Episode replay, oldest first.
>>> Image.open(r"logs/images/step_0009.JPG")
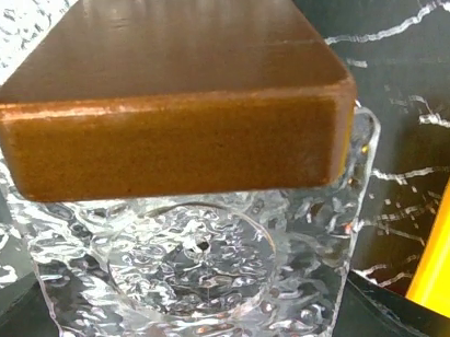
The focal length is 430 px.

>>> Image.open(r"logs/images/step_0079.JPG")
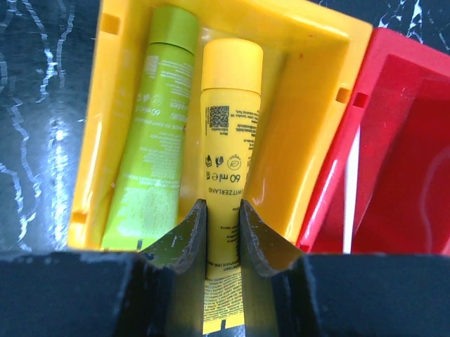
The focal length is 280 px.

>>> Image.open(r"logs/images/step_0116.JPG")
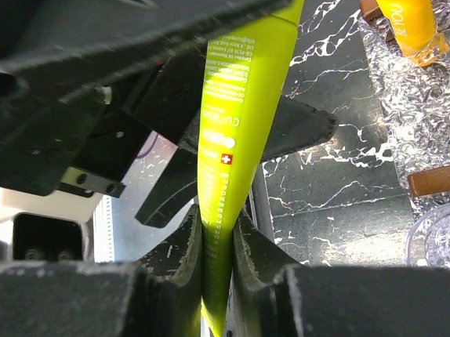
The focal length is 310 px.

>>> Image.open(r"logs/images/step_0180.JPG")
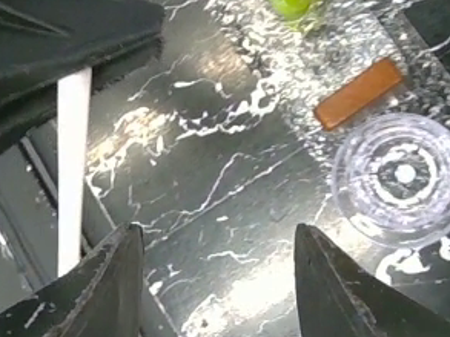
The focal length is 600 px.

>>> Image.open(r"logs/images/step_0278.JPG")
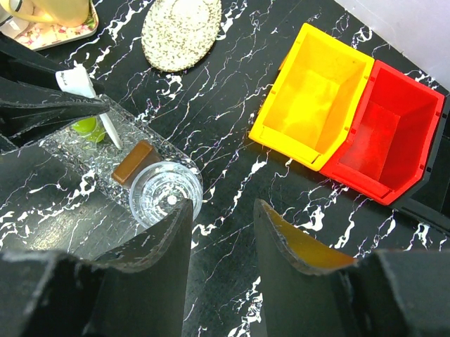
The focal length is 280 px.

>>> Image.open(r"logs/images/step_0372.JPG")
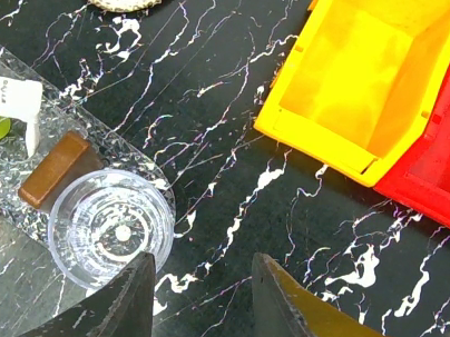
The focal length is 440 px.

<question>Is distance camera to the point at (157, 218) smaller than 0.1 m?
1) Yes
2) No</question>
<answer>2</answer>
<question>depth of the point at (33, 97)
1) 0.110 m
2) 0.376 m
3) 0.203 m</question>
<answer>3</answer>
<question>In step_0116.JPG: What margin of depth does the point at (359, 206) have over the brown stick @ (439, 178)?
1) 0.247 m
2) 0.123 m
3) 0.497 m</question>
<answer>2</answer>
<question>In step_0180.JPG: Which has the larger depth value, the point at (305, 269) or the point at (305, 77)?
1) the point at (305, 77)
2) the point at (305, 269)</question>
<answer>1</answer>
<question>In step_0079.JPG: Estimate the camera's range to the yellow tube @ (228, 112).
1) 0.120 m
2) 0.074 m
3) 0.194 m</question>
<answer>1</answer>
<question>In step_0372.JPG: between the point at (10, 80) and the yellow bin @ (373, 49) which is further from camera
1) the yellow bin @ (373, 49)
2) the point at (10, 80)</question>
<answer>1</answer>
